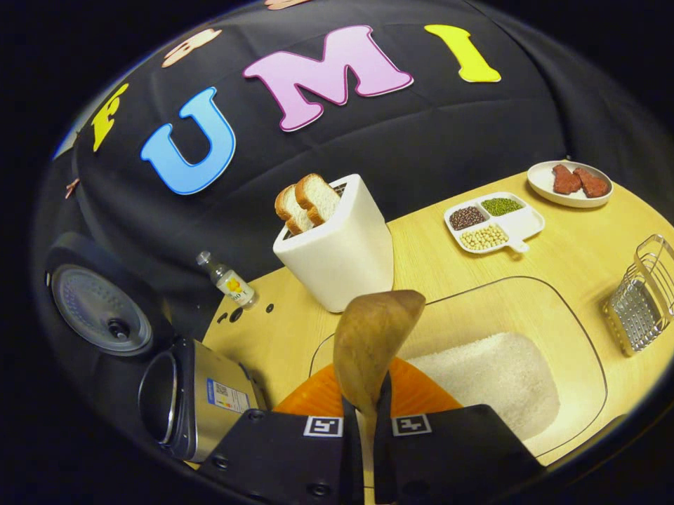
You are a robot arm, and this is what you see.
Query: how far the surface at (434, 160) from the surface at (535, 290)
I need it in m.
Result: 0.464
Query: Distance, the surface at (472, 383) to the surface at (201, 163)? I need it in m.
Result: 0.752
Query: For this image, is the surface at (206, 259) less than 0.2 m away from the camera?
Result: no
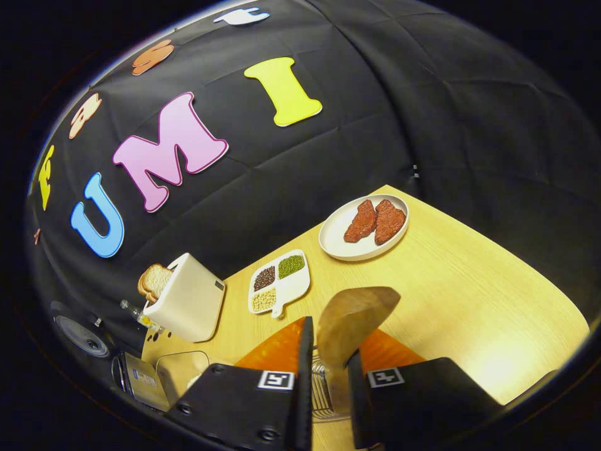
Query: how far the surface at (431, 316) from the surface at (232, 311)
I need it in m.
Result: 0.421
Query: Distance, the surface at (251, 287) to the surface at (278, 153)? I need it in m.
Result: 0.441
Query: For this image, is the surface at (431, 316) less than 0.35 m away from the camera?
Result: yes
